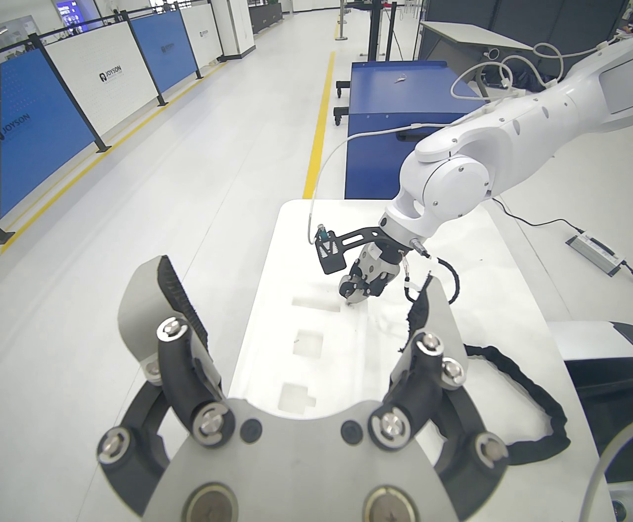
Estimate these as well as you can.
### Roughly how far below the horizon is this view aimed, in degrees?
48 degrees.

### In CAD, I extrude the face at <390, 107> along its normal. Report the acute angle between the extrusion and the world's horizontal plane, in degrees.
88 degrees.

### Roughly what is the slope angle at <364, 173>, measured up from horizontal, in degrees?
88 degrees.

